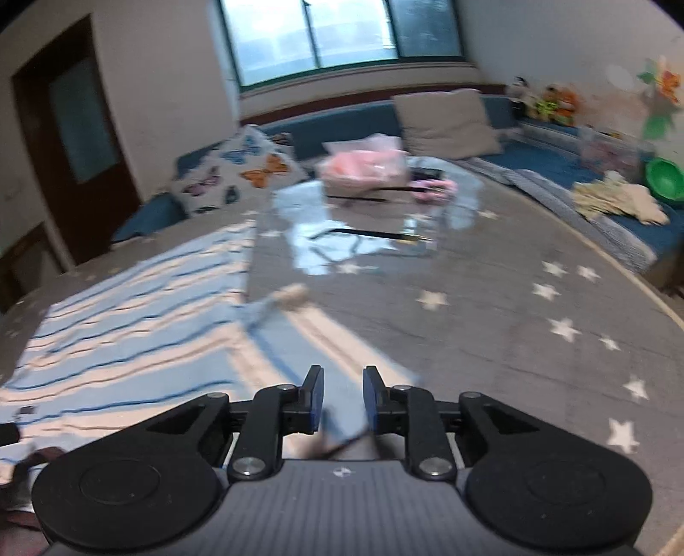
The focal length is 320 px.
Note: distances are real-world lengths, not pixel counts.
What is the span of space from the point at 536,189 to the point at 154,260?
4.745ft

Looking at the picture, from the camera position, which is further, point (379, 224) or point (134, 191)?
point (134, 191)

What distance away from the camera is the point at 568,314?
207 mm

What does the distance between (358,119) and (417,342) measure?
1.835 metres

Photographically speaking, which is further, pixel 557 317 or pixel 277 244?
pixel 277 244

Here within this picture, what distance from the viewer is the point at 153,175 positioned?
1753 mm

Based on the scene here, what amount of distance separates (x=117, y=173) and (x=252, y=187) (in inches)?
52.75

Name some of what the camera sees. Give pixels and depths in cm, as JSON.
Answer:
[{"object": "shirt", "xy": [128, 334], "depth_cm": 30.1}]

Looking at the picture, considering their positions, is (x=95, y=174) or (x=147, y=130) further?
(x=95, y=174)

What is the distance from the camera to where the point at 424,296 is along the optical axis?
0.855 ft

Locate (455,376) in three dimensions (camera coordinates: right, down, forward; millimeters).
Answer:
(74, 51, 192)

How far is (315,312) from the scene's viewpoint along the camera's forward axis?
0.889 ft

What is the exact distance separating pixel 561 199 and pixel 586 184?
0.168 metres

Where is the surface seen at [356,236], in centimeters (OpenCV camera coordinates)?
(1.8, -7.0, 36.7)

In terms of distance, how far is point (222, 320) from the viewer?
27.0 centimetres

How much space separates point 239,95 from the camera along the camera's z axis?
2.040 m

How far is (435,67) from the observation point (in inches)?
84.04

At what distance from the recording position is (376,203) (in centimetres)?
43.8
